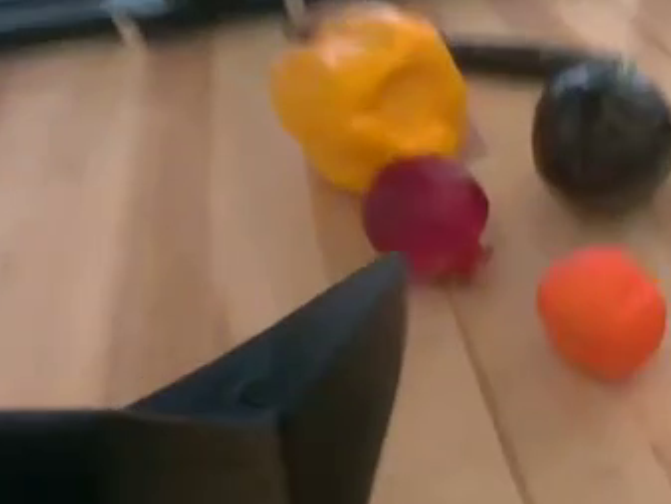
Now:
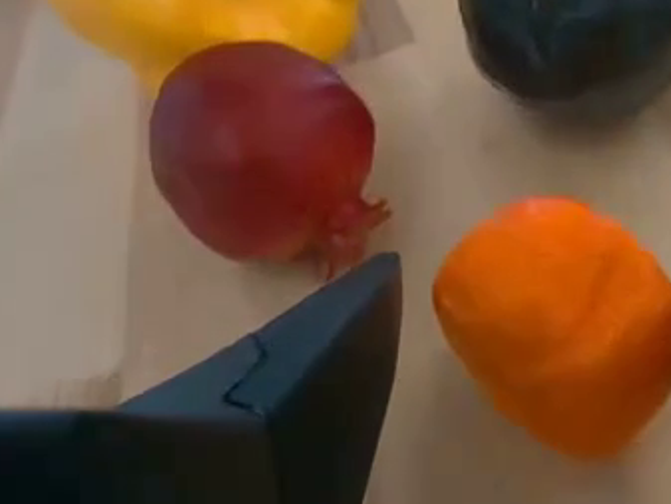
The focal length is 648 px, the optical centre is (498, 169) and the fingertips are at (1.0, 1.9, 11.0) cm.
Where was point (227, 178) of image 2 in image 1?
[418, 229]
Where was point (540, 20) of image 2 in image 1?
[583, 157]
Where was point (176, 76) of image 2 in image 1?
[385, 172]
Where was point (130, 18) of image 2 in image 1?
[357, 136]
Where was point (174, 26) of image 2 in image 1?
[378, 141]
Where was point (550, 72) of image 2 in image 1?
[586, 184]
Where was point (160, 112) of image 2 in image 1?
[381, 191]
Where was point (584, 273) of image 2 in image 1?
[617, 290]
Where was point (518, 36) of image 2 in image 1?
[569, 164]
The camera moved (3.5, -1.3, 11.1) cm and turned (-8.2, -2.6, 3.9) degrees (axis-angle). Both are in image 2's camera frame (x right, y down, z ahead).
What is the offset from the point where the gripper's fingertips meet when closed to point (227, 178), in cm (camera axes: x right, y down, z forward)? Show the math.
Match in image 1: (418, 229)
Lens distortion: small
With the camera's turn undone = (418, 229) rotated by (8.2, 2.6, -3.9) degrees = (449, 140)
Parallax in x = 449 - 227 = 222 px
Pixels from centre = 449 - 498 = -49 px
Depth = (focal length * move right - pixels from centre * move ahead) / parallax = (648 * 3.5 - (-49) * 11.1) / 222 = (2268 - (-543.9)) / 222 = 2811.9 / 222 = 12.7 cm
Right of the camera = (x - centre x) * depth / focal length = (227 - 498) * 12.7 / 648 = -5.3 cm
Down from the camera = (y - centre y) * depth / focal length = (178 - 169) * 12.7 / 648 = 0.2 cm
From the fingertips = (right, down, depth) - fingertips = (-5.3, 0.2, 12.7) - (1.0, 1.9, 11.0) = (-6.3, -1.7, 1.7) cm
Would the fingertips close on that exact spot? no
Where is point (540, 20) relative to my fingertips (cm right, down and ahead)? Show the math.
Match in image 1: (583, 157)
Lens distortion: small
With the camera's turn undone = (583, 157) rotated by (8.2, 2.6, -3.9) degrees = (610, 56)
Parallax in x = 610 - 540 = 70 px
Pixels from centre = 610 - 498 = 112 px
Depth = (focal length * move right - pixels from centre * move ahead) / parallax = (648 * 3.5 - 112 * 11.1) / 70 = (2268 - 1243.2) / 70 = 1024.8 / 70 = 14.6 cm
Right of the camera = (x - centre x) * depth / focal length = (540 - 498) * 14.6 / 648 = 0.9 cm
Down from the camera = (y - centre y) * depth / focal length = (20 - 169) * 14.6 / 648 = -3.4 cm
From the fingertips = (right, down, depth) - fingertips = (0.9, -3.4, 14.6) - (1.0, 1.9, 11.0) = (-0.1, -5.3, 3.6) cm
Would the fingertips close on that exact spot? no
